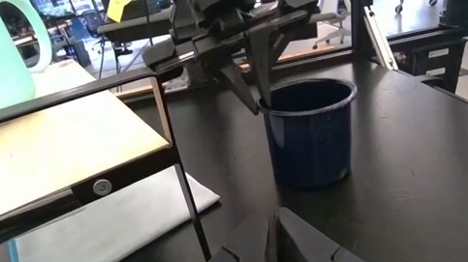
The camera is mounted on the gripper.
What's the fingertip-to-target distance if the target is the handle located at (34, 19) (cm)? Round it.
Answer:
28 centimeters
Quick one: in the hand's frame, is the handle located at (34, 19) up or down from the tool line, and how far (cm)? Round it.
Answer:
up by 9 centimeters
